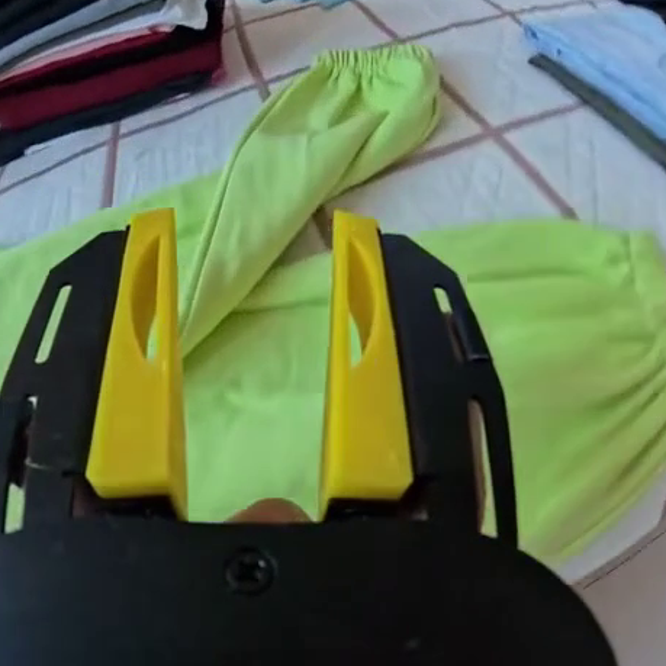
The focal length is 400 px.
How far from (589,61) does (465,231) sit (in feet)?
1.039

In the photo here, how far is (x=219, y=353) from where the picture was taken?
11.42 inches

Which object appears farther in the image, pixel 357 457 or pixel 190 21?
pixel 190 21

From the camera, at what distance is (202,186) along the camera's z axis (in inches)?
13.94

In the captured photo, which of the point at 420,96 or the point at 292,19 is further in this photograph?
the point at 292,19

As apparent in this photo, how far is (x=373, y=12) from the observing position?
19.88 inches

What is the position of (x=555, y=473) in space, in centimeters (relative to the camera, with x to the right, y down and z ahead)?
(14.7, 9.5, 24.3)

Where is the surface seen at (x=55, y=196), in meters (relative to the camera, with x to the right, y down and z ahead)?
(-0.333, -0.158, 0.392)

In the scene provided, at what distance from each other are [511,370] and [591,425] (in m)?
0.072

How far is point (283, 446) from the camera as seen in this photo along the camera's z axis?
25.7 centimetres

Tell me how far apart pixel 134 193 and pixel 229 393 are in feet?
0.848

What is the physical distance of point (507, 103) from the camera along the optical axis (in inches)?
15.56

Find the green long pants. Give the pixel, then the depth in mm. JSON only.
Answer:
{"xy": [288, 385], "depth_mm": 278}

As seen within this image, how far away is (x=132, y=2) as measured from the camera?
287mm

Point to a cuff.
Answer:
(360, 87)

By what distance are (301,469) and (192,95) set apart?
47.6cm

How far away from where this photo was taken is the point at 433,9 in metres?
0.497

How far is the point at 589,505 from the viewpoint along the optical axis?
236 mm

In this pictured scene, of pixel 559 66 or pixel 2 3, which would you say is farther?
pixel 559 66

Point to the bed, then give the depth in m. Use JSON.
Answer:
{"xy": [491, 138], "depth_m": 0.373}
